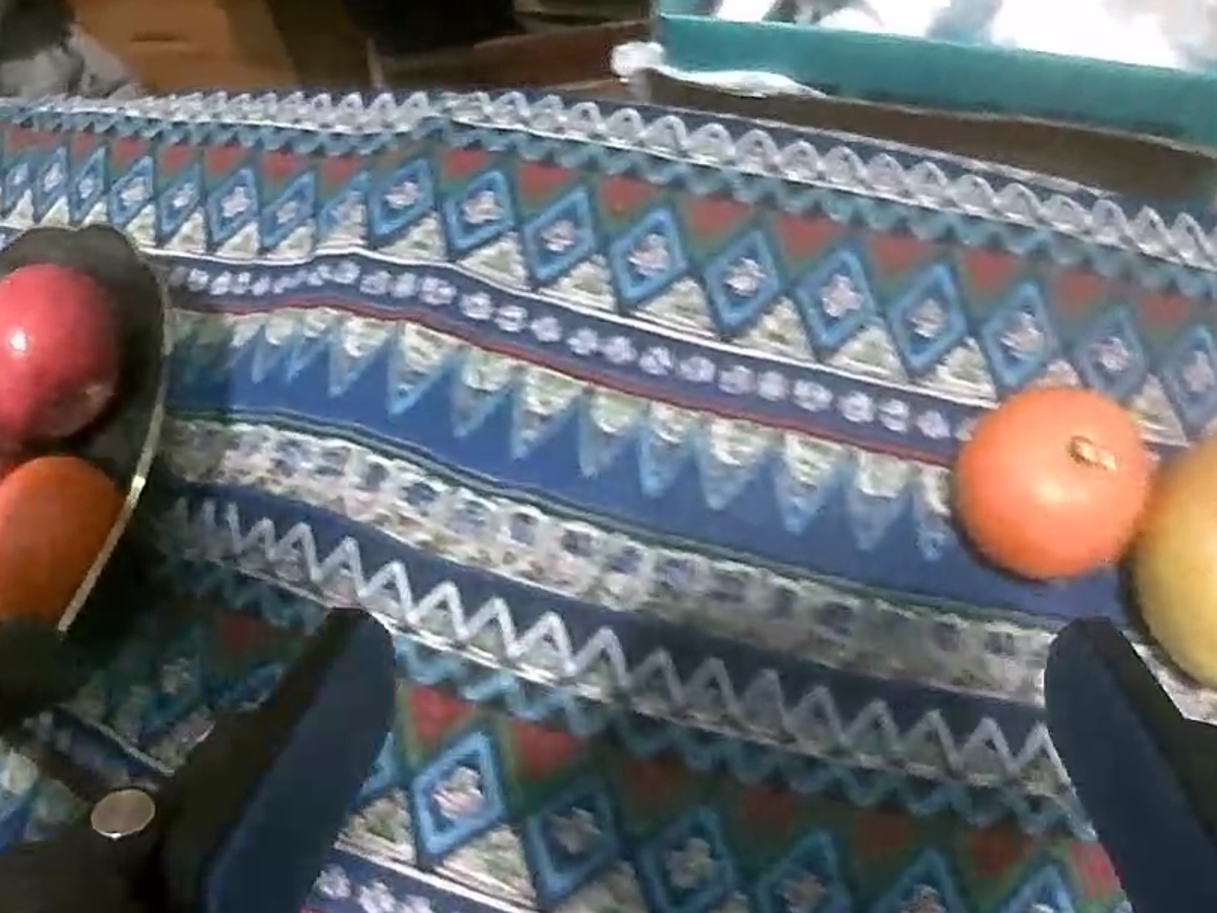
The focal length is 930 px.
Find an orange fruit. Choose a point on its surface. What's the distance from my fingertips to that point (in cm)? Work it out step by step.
Where the fingertips would meet: at (726, 638), depth ≈ 12.9 cm
Orange fruit: at (1055, 470), depth ≈ 26.2 cm
Ahead = object depth − fingertip depth = 26.2 − 12.9 = 13.3 cm
Right of the fingertips ≈ 9.9 cm
Down from the fingertips ≈ -1.0 cm
Straight-line distance = √(ahead² + right² + down²) = √(13.3² + 9.9² + (-1.0)²) = 16.6 cm
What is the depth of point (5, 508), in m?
0.245
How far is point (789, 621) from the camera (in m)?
0.291
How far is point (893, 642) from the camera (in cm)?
28.7
